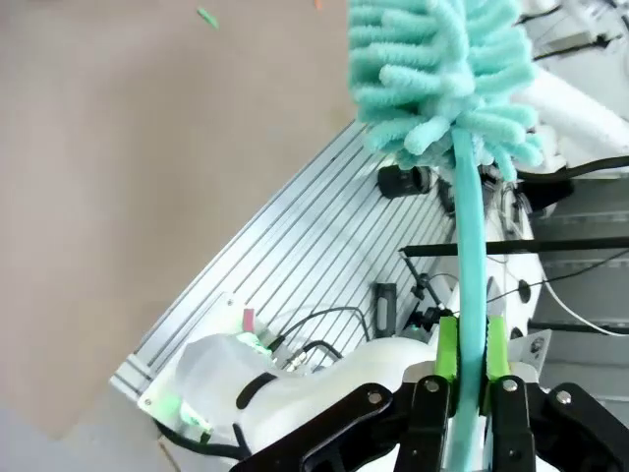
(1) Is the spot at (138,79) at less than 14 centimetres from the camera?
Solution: No
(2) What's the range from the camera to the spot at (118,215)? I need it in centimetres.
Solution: Depth: 32.4 centimetres.
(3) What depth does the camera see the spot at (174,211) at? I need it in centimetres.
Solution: Looks like 37.1 centimetres.
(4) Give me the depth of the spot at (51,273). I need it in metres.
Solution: About 0.268 metres from the camera.
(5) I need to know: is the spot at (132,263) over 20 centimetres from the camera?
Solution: Yes
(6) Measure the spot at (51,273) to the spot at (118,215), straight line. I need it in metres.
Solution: About 0.093 metres.
